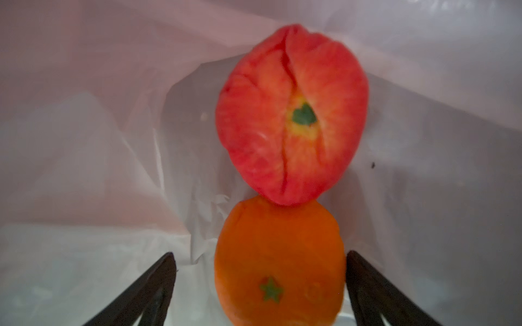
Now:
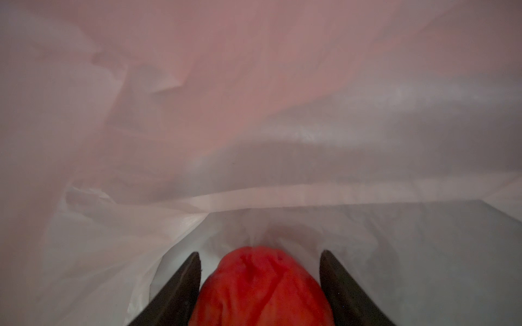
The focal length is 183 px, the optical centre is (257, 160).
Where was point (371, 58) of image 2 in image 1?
out of view
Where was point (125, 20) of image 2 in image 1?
out of view
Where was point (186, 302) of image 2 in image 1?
on the gripper
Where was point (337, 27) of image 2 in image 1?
out of view
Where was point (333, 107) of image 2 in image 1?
out of view
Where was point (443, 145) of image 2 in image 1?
out of view
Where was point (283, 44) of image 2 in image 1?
out of view
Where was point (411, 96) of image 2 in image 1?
out of view
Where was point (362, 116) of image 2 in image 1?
out of view
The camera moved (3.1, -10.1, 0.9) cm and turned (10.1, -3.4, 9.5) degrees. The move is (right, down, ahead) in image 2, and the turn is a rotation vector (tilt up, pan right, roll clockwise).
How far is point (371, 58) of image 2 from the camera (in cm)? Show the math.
Same point in image 1: out of view, so can't triangulate
Depth ~ 11.6 cm
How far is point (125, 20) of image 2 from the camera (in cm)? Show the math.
Same point in image 1: out of view, so can't triangulate
Depth ~ 21.2 cm
